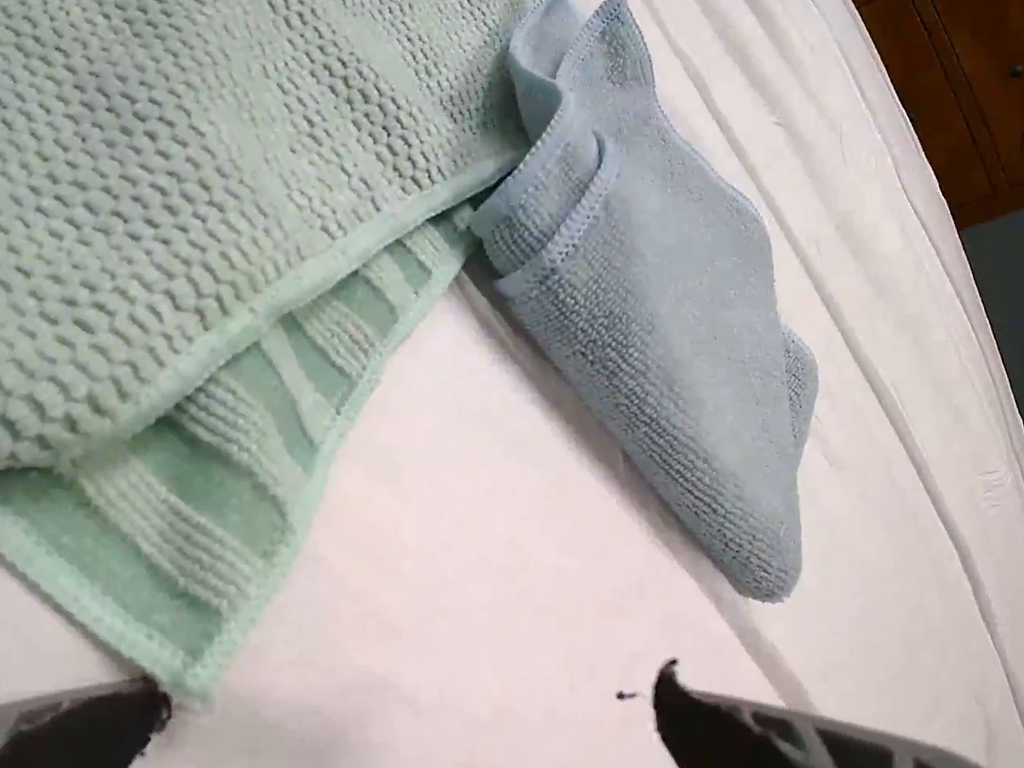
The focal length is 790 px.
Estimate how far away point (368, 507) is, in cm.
15.0
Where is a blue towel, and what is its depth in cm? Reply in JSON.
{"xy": [633, 263], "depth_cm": 18.7}
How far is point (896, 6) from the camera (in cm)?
140.5
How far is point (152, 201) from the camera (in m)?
0.127
